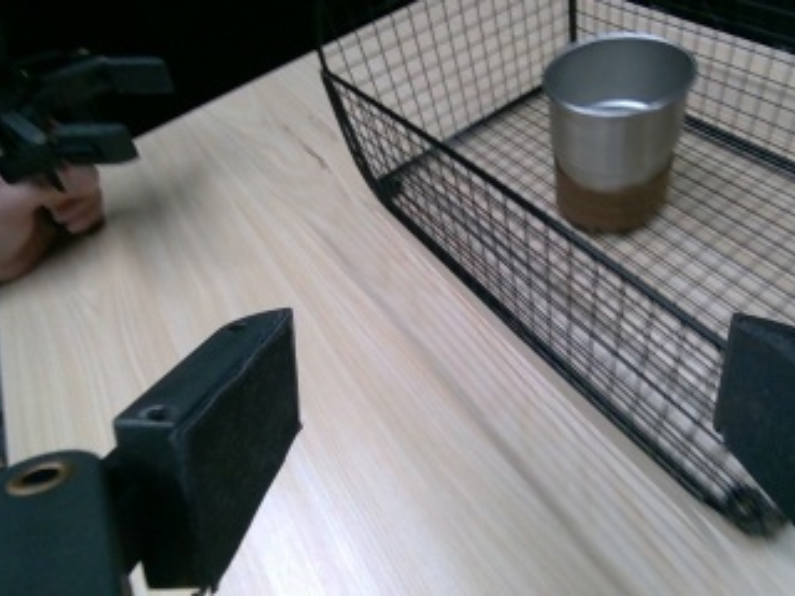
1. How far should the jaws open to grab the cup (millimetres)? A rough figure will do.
66 mm
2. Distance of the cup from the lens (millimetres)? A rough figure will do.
320 mm
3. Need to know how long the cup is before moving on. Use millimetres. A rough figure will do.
111 mm
